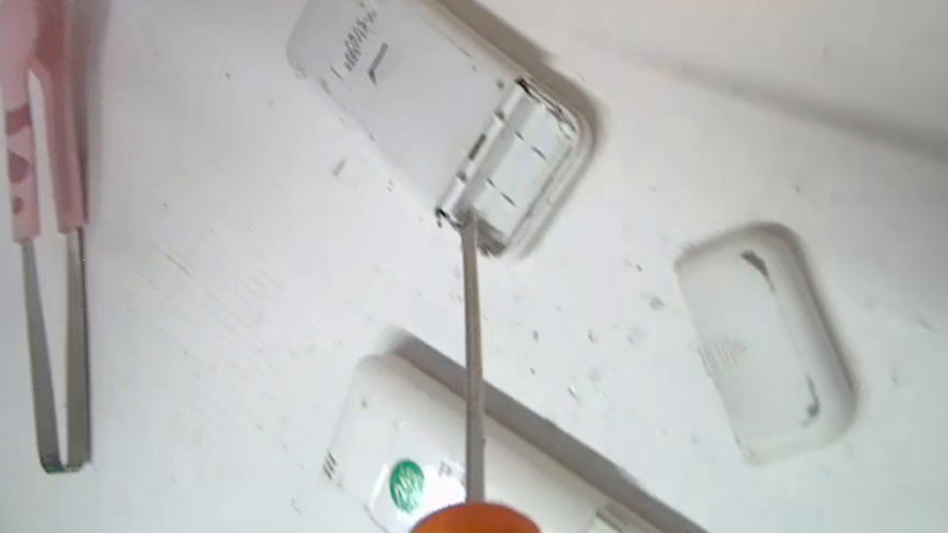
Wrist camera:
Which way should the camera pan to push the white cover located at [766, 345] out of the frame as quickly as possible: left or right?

Left

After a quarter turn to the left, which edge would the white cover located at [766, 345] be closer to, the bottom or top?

Top

